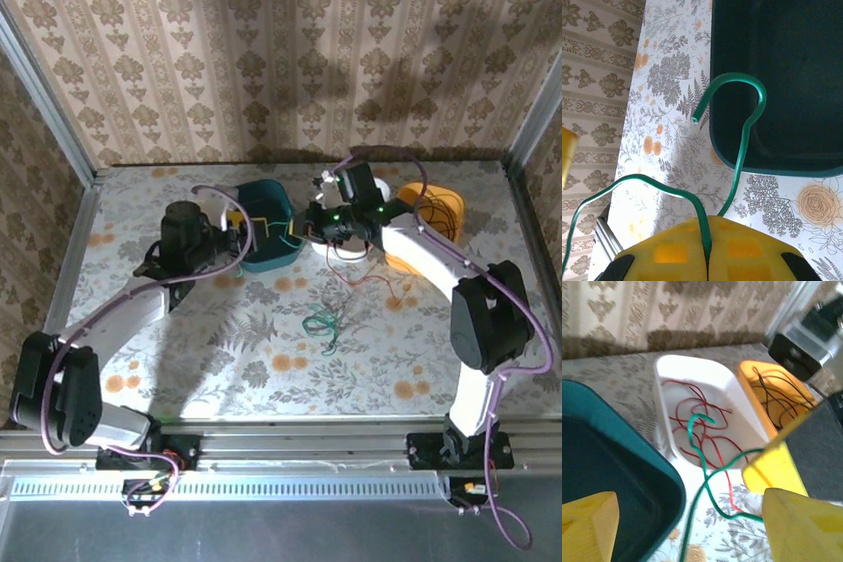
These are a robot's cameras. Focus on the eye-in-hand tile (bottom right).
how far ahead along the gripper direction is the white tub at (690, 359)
Close to 387 millimeters.
